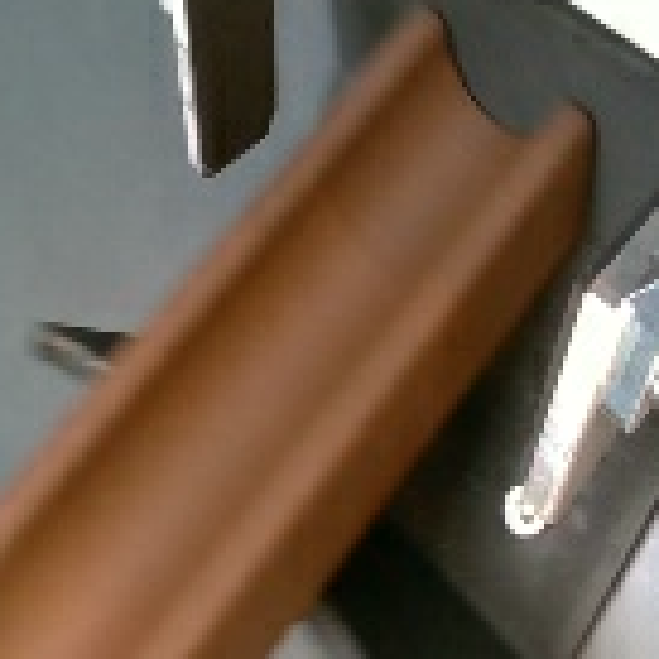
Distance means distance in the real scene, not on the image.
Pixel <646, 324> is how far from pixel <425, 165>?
Somewhere around 7.8 cm.

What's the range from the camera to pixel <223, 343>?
Somewhere near 15.6 cm.

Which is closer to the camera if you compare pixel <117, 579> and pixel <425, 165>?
I'd say pixel <117, 579>.

